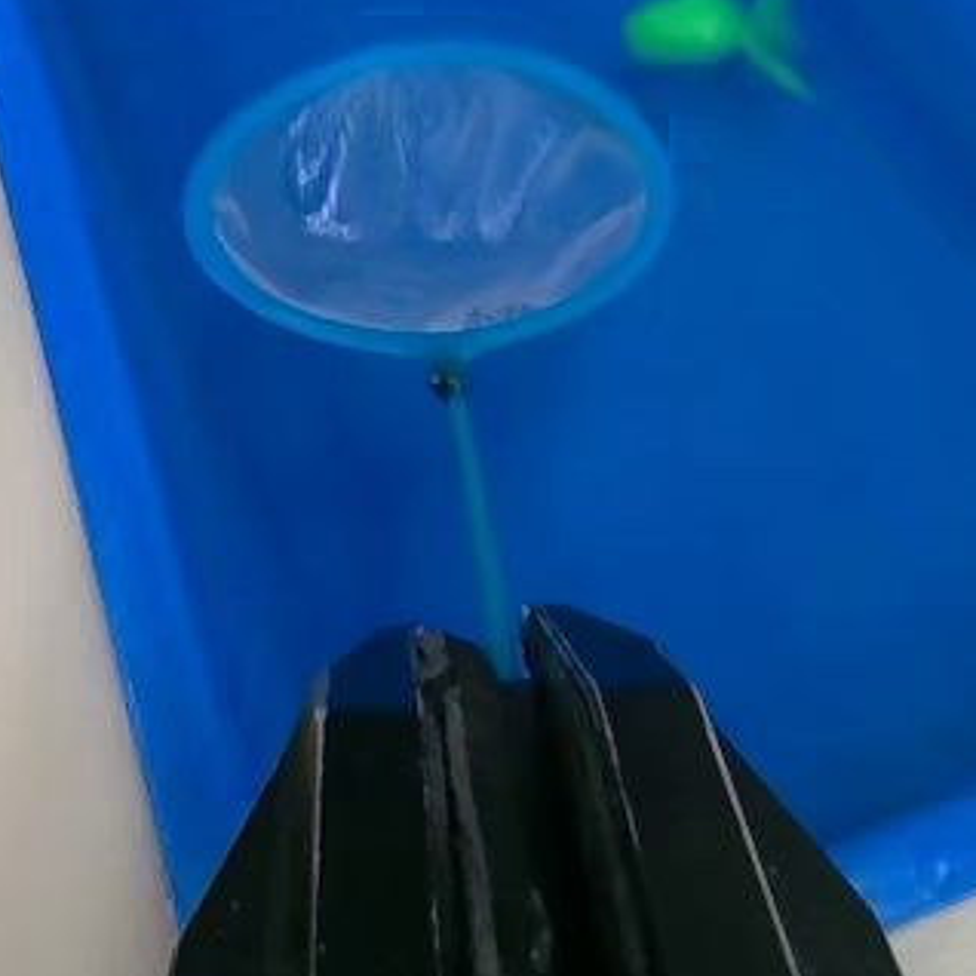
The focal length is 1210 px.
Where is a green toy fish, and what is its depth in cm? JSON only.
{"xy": [692, 26], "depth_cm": 25.2}
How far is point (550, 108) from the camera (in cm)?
19.4
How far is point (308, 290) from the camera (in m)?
0.184
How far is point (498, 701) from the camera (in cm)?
7.5
